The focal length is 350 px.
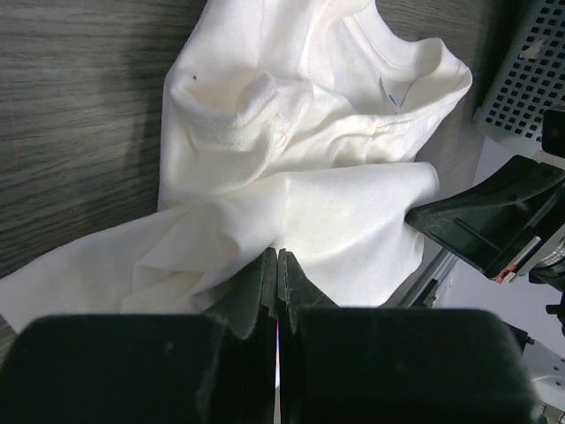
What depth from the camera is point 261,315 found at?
7.6cm

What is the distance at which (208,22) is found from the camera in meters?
0.104

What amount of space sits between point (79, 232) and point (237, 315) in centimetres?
6.5

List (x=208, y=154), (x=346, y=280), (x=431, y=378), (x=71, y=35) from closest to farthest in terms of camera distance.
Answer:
(x=431, y=378) < (x=71, y=35) < (x=208, y=154) < (x=346, y=280)

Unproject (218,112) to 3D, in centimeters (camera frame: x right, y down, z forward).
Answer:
(-1.8, -2.8, 9.6)

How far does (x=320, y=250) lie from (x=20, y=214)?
0.432 feet

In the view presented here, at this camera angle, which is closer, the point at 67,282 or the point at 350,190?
the point at 67,282

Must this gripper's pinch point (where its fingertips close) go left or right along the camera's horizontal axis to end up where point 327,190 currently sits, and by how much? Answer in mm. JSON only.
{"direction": "right", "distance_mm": 25}

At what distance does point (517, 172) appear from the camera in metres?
0.288

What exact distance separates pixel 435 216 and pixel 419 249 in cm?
4.1

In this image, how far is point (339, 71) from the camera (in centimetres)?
19.2

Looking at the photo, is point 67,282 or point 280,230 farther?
point 280,230

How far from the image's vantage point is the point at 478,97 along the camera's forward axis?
1.638 ft

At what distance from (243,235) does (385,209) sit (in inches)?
5.47

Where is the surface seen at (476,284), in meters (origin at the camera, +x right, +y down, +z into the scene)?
(0.449, 0.165, 0.800)

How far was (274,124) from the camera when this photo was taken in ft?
0.358

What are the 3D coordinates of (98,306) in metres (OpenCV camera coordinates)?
(-0.061, 0.030, 0.114)

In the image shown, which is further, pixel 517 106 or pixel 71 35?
pixel 517 106

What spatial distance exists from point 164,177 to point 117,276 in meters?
0.037

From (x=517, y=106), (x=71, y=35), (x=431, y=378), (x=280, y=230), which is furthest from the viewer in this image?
(x=517, y=106)

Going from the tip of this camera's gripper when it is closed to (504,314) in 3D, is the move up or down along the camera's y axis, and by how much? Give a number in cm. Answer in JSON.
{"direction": "down", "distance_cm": 21.2}

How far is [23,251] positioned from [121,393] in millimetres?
91

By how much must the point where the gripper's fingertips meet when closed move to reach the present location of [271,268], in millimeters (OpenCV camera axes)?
(-1, 0, -32)

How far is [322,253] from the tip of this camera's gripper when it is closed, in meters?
0.047

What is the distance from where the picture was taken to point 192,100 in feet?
0.327

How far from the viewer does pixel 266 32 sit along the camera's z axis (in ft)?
0.459

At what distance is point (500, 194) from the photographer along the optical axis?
0.278 meters
